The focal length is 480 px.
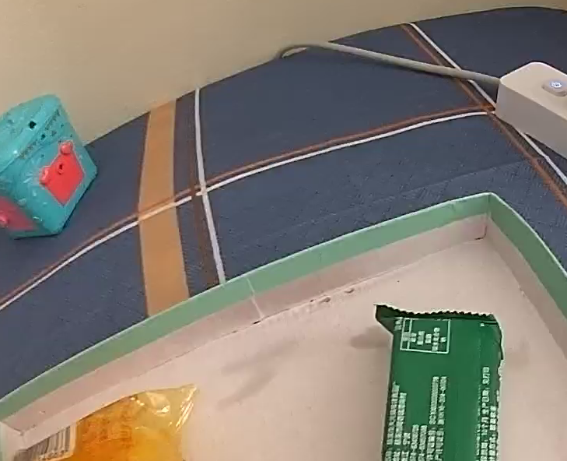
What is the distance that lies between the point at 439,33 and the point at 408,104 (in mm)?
126

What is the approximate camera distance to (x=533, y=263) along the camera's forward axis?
19.1 centimetres

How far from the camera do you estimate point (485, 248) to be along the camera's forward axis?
0.728 feet

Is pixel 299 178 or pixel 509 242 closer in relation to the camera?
pixel 509 242

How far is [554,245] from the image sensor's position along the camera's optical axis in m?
0.216

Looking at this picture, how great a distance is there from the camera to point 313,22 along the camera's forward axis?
40.5 cm

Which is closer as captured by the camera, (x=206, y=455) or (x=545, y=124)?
(x=206, y=455)

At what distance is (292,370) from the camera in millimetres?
206

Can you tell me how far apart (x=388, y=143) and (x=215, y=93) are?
175 mm

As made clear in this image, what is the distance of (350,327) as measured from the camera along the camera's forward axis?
0.696ft

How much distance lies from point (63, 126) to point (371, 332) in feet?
0.898

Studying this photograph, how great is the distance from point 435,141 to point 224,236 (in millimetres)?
138

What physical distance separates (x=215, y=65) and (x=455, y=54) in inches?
7.87

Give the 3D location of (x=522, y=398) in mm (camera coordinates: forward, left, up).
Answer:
(167, -96, -65)

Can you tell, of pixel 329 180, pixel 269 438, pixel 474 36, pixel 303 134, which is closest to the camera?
pixel 269 438

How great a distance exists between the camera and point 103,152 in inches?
15.61

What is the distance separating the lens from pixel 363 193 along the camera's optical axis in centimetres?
26.7

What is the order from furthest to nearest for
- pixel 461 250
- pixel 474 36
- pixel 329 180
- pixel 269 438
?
pixel 474 36 → pixel 329 180 → pixel 461 250 → pixel 269 438

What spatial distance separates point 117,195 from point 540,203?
0.276 metres

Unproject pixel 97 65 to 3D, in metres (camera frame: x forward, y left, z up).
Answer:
(0.380, 0.165, 0.152)

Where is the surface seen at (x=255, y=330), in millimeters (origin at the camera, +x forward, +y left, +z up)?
(225, 14, -47)

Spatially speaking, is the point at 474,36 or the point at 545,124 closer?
the point at 545,124

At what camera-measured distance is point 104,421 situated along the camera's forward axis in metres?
0.166
